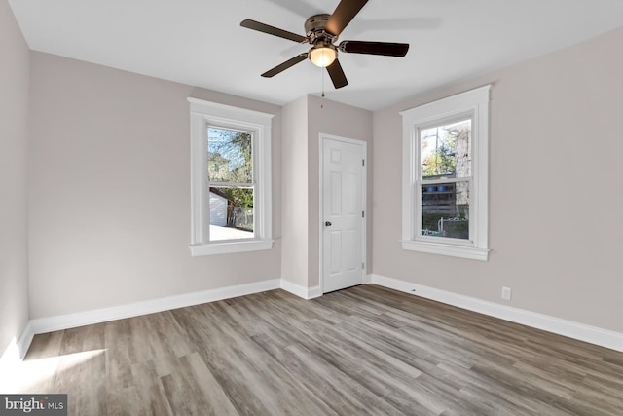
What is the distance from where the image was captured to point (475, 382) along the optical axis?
6.82 ft

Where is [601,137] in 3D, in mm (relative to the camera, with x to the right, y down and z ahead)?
(2520, -610, 2611)

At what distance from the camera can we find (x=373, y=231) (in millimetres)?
4660

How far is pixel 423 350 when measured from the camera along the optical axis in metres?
2.52

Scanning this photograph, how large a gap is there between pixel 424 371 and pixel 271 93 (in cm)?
344

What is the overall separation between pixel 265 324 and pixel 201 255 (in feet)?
4.11

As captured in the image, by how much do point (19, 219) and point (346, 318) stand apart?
10.2ft

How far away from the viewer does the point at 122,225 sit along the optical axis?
3.22 metres

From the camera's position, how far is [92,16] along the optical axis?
230cm

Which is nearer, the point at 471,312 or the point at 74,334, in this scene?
the point at 74,334

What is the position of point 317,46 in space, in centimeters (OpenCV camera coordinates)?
(5, -118, 219)

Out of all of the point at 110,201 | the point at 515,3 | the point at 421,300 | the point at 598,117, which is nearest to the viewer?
the point at 515,3

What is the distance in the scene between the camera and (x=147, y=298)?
336 cm

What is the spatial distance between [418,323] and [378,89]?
9.10 ft

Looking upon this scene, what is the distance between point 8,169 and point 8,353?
1.33 meters

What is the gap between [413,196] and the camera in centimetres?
410

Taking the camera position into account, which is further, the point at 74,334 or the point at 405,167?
the point at 405,167

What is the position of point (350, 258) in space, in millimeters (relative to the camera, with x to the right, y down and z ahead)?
(581, 746, 4422)

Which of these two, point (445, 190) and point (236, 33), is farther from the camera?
point (445, 190)

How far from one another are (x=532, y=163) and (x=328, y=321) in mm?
2615

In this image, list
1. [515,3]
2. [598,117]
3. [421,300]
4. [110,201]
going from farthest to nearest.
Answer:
[421,300] > [110,201] > [598,117] > [515,3]

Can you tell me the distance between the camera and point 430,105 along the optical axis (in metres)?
3.82

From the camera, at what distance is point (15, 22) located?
235cm
